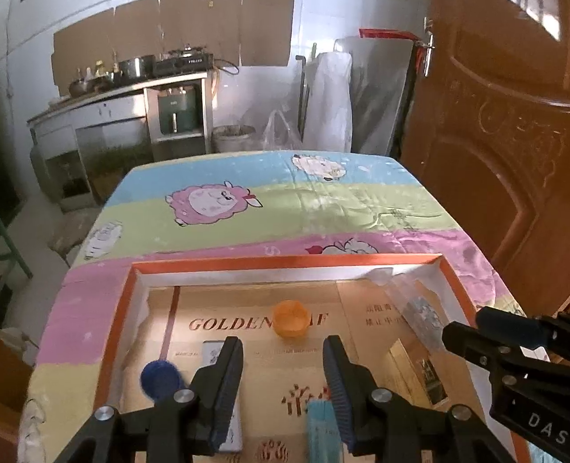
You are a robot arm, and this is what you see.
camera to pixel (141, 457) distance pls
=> 115 millimetres
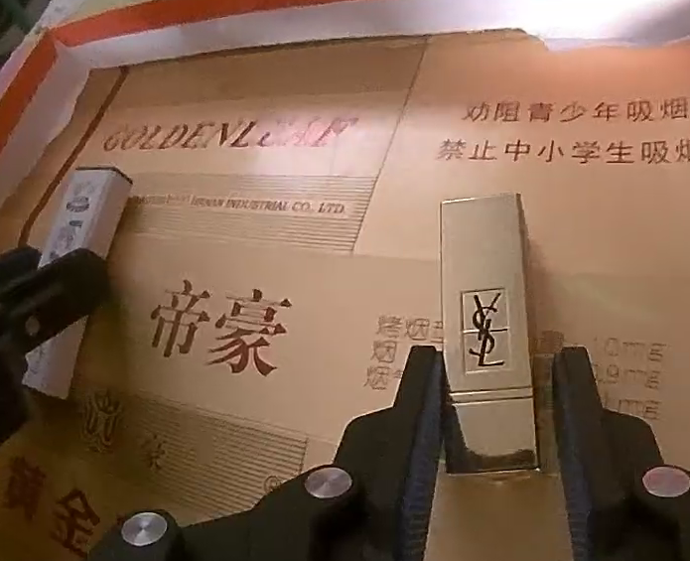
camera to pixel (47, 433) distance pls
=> 181 millimetres
